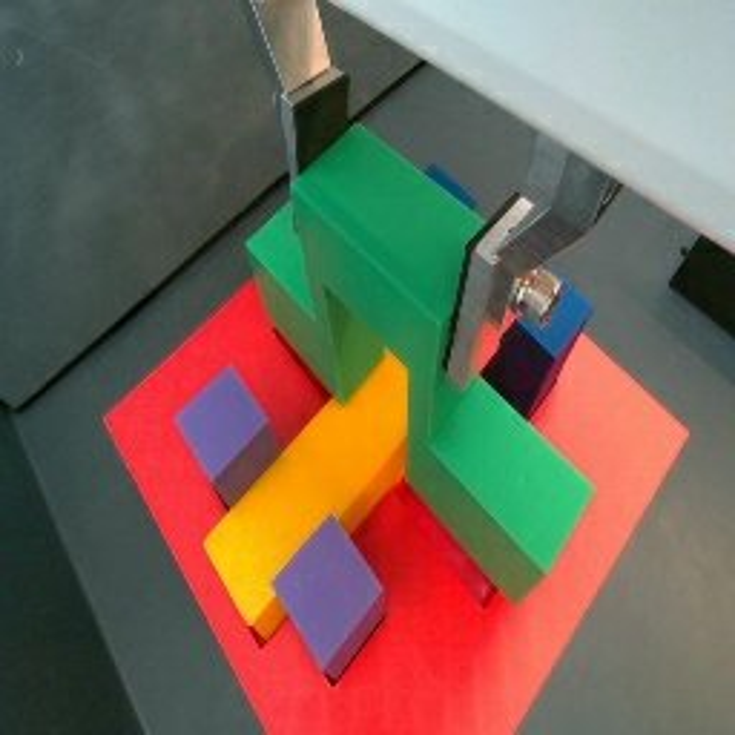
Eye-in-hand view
### Can you tell how far pixel (x=308, y=322) is from the camera? A rough figure will do.
Approx. 207 millimeters.

### Could you tell me how far apart pixel (x=348, y=58) and pixel (x=610, y=532) really are? A rough figure will do.
Approx. 353 millimeters.

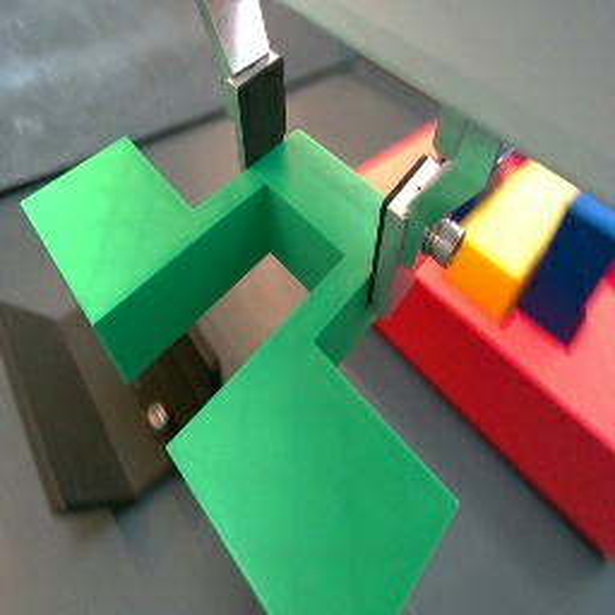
### Can you tell how far pixel (x=301, y=431) is from the camera? A rough figure will do.
Approx. 106 millimeters.

### Could you tell me how far apart pixel (x=301, y=431) and pixel (x=308, y=356) really are? A rough figure will do.
Approx. 18 millimeters.

